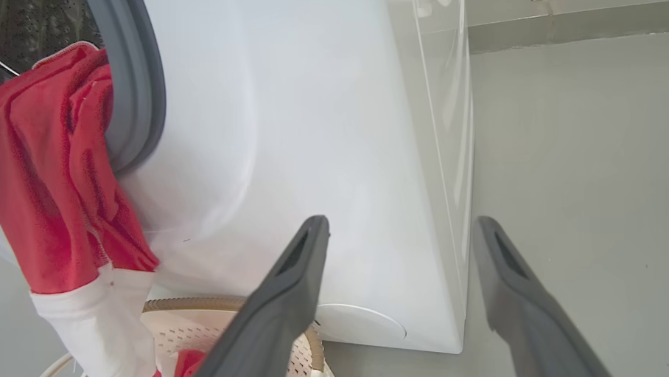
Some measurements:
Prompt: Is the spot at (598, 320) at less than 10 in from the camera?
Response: no

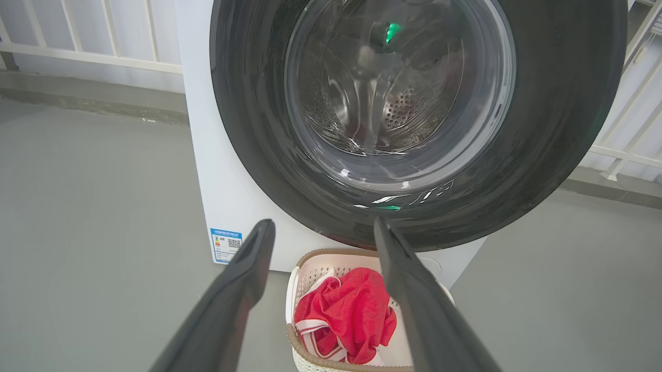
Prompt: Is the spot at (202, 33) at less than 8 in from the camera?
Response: no

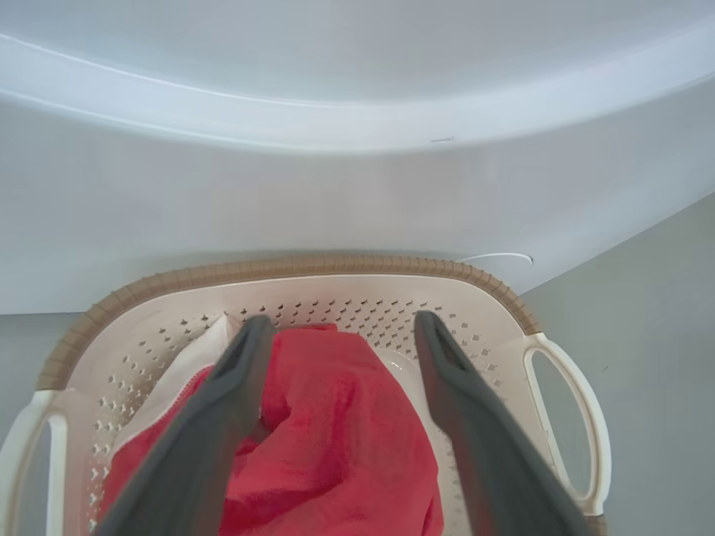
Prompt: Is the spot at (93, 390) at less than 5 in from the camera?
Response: no

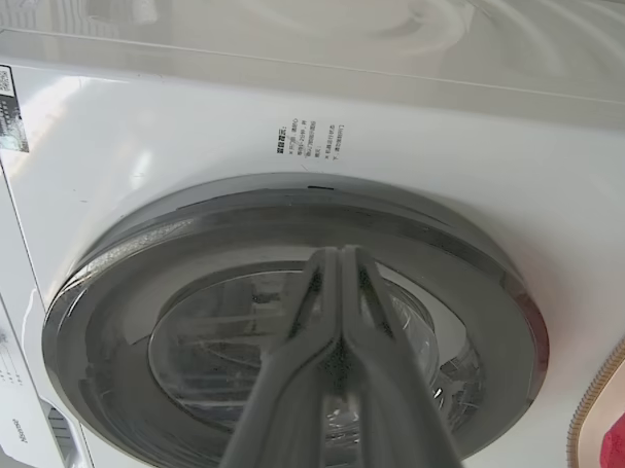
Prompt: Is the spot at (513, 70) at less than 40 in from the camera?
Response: yes

